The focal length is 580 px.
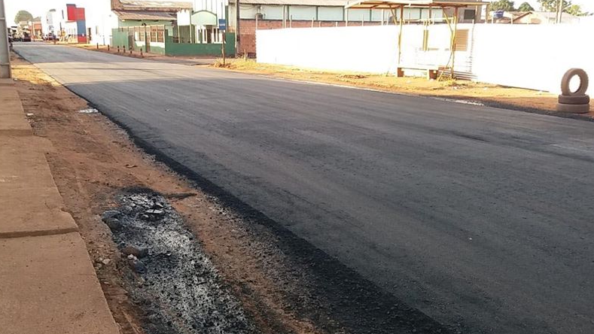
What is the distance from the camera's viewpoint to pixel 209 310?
401 cm

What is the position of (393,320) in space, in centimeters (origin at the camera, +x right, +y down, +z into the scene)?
(64, 102, 385)

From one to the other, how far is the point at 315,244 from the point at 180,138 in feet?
19.6

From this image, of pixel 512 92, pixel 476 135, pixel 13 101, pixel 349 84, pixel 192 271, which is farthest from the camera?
pixel 349 84

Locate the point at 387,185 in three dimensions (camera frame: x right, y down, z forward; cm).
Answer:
(113, 23, 726)

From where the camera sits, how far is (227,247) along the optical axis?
5242 millimetres

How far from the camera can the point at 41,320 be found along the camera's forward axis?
3.45 meters

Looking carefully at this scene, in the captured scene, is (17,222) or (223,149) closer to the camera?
(17,222)

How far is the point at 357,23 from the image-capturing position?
64.9 meters

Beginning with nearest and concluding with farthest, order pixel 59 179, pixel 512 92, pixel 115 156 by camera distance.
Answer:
pixel 59 179 → pixel 115 156 → pixel 512 92

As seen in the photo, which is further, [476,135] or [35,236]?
[476,135]

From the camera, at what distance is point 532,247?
5.16 metres

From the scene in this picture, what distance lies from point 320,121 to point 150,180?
5800 mm

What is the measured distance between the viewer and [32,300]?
3694mm

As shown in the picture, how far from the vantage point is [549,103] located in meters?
17.4

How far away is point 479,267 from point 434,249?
19.2 inches

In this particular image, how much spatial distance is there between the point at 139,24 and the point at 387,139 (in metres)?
70.3

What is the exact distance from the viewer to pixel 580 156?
9199 mm

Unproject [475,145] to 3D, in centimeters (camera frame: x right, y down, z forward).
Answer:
(310, -37, 1006)

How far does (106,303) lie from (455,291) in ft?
8.05

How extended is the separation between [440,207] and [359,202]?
0.88 m

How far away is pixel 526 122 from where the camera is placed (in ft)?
43.2

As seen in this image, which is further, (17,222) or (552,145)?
(552,145)
